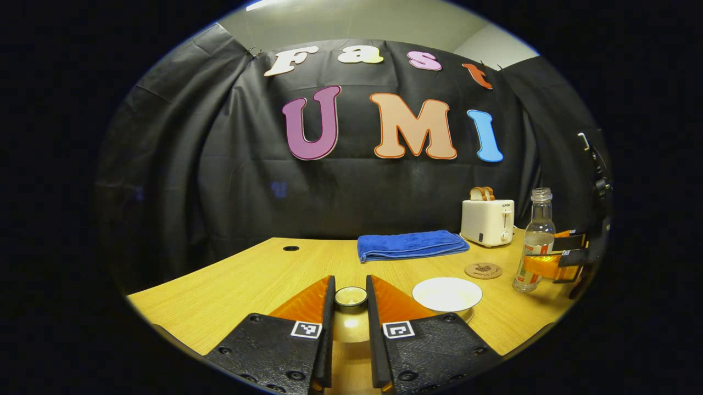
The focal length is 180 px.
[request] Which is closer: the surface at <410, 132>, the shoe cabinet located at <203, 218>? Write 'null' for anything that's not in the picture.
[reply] null
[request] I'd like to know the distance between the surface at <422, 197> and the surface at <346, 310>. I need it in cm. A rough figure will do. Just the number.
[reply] 60
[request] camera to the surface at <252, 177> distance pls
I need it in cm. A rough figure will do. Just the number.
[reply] 63
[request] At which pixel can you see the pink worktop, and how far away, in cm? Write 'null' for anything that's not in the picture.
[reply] null
